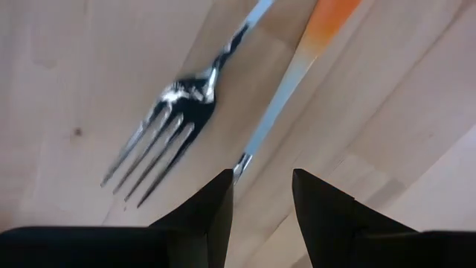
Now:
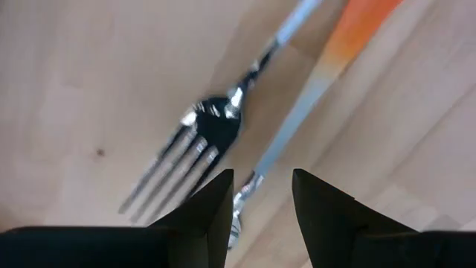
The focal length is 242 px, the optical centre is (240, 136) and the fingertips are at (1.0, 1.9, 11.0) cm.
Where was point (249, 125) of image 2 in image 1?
[223, 102]
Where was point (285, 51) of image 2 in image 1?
[255, 33]
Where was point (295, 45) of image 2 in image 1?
[264, 26]
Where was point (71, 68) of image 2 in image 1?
[45, 45]
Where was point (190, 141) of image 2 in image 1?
[168, 115]
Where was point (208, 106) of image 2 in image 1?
[184, 83]
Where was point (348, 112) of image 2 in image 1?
[313, 89]
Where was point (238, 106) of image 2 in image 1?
[213, 85]
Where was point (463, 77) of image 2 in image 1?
[409, 56]
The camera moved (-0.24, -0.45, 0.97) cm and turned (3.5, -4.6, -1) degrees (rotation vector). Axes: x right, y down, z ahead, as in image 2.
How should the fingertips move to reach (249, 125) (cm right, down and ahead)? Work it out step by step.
Match in image 1: (223, 102)
Lens distortion: small
Corrected for the turn = (223, 102) rotated by (-3.5, 4.6, 1) degrees = (243, 117)
Parallax in y = 117 - 125 = -8 px, too small to triangulate
Depth: about 10.8 cm
Right of the camera = (x - centre x) * depth / focal length = (249 - 240) * 10.8 / 242 = 0.4 cm
Down from the camera = (y - centre y) * depth / focal length = (125 - 136) * 10.8 / 242 = -0.5 cm
Offset = (right, down, depth) - fingertips = (0.4, -0.5, 10.8) - (1.0, 1.9, 11.0) = (-0.6, -2.4, -0.2) cm
Would closing now pinch that exact spot? no
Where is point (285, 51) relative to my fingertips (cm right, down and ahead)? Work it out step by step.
Match in image 1: (255, 33)
Lens distortion: small
Corrected for the turn = (255, 33) rotated by (-3.5, 4.6, 1) degrees = (276, 50)
Parallax in x = 276 - 285 = -9 px, too small to triangulate
Depth: about 9.7 cm
Right of the camera = (x - centre x) * depth / focal length = (285 - 240) * 9.7 / 242 = 1.8 cm
Down from the camera = (y - centre y) * depth / focal length = (51 - 136) * 9.7 / 242 = -3.4 cm
Offset = (right, down, depth) - fingertips = (1.8, -3.4, 9.7) - (1.0, 1.9, 11.0) = (0.8, -5.3, -1.3) cm
Would closing now pinch that exact spot? no
